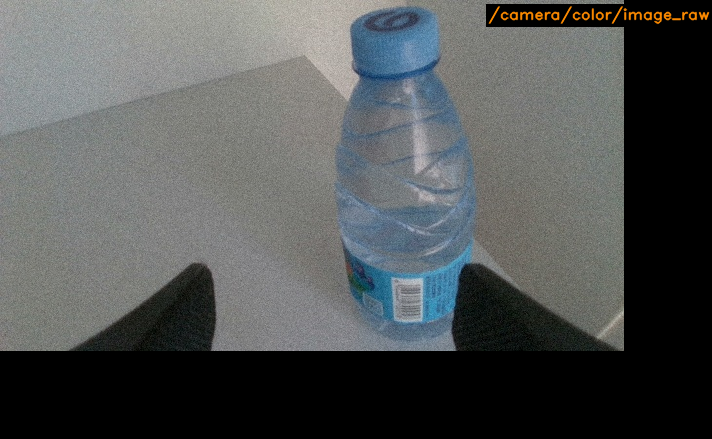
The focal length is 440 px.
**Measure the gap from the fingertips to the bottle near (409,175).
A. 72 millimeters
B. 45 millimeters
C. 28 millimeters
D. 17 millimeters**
A

